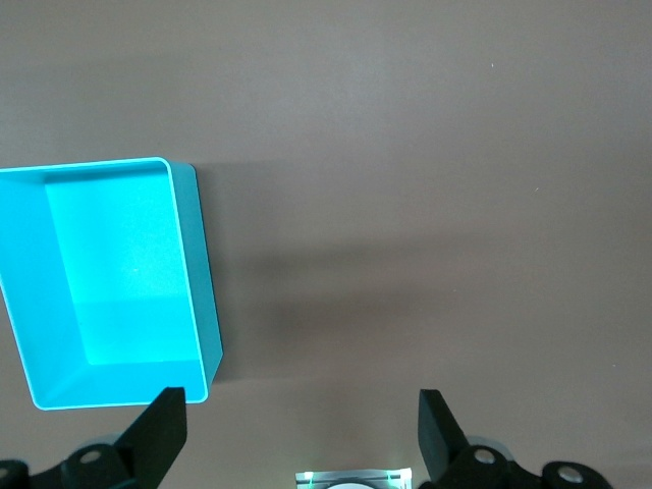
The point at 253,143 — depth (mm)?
541 mm
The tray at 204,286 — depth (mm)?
548 mm
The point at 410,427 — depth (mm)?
640 mm
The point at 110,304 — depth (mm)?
600 mm
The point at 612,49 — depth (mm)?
501 mm
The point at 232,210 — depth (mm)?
564 mm
